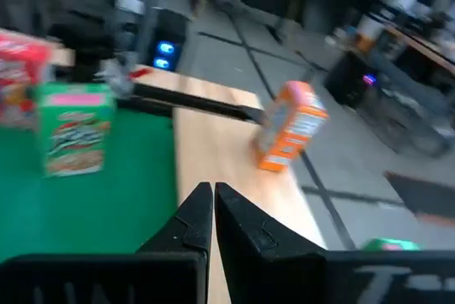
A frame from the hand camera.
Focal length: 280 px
How wide is the green cereal box seen at (77, 105), for grasping purposes? No need to be exact. Reply in plain English.
Side to side, the width of the green cereal box seen at (77, 105) is about 3 inches.
Let me know the depth of the red box seen at (9, 58). No need to be exact. Reply in plain English.
The distance from the camera to the red box seen at (9, 58) comes out to 13 inches.
